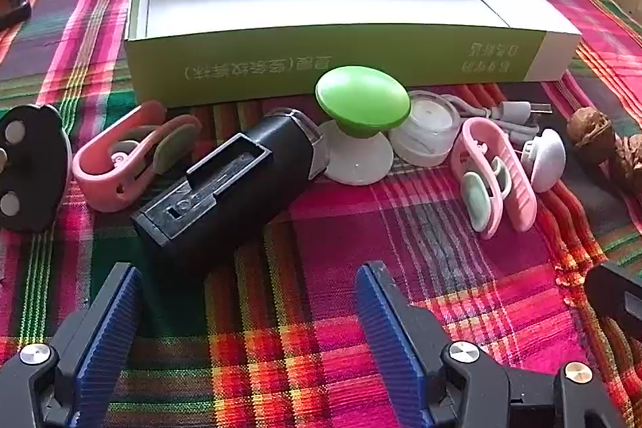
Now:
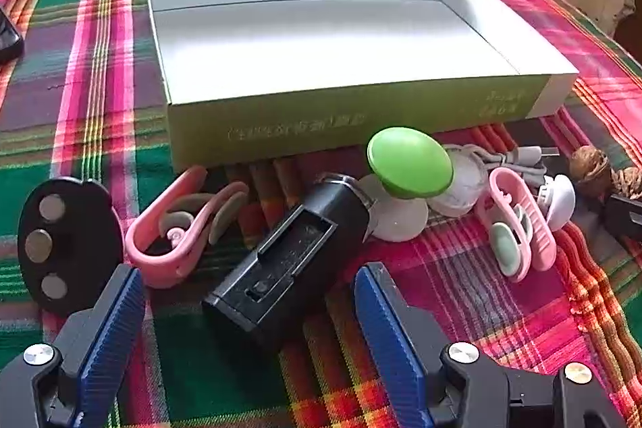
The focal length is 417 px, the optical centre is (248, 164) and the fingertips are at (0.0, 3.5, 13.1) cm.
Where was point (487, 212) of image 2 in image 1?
[462, 164]
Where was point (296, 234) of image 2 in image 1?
[230, 160]
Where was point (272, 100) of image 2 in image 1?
[229, 37]
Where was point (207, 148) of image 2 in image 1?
[167, 85]
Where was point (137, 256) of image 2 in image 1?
[79, 175]
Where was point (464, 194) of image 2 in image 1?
[432, 140]
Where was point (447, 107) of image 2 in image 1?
[425, 56]
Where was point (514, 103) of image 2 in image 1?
[507, 60]
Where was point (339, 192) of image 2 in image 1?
[284, 124]
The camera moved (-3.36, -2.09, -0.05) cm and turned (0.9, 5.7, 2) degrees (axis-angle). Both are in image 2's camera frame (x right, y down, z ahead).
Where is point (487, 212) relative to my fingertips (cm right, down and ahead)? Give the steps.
Same point in image 1: (462, 164)
Lens distortion: too large to triangulate
Depth by eye ≈ 15.4 cm
Right of the camera ≈ 10.1 cm
Down from the camera ≈ 2.0 cm
Offset = (right, down, depth) - fingertips = (10.1, 2.0, 15.4) - (0.0, 3.5, 13.1) = (10.1, -1.5, 2.3) cm
If I closed now, would that point be between the fingertips? no
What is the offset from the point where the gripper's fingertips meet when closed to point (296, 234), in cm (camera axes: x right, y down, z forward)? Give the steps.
Same point in image 1: (230, 160)
Lens distortion: small
Without the rotation = (230, 160) rotated by (-0.9, -5.7, -2) degrees = (188, 168)
Parallax in x = 188 - 296 = -108 px
Pixels from centre = 188 - 248 = -60 px
Depth = (focal length · move right - pixels from centre · move ahead) / parallax = (417 · (-3.36) - (-60) · (-0.05)) / (-108) = (-1401.12 - 3) / (-108) = -1404.12 / (-108) = 13.0 cm
Right of the camera = (x - centre x) · depth / focal length = (296 - 248) · 13.0 / 417 = 1.5 cm
Down from the camera = (y - centre y) · depth / focal length = (234 - 164) · 13.0 / 417 = 2.2 cm
Offset = (right, down, depth) - fingertips = (1.5, 2.2, 13.0) - (0.0, 3.5, 13.1) = (1.5, -1.3, -0.1) cm
If I closed now, would that point be between the fingertips? maybe
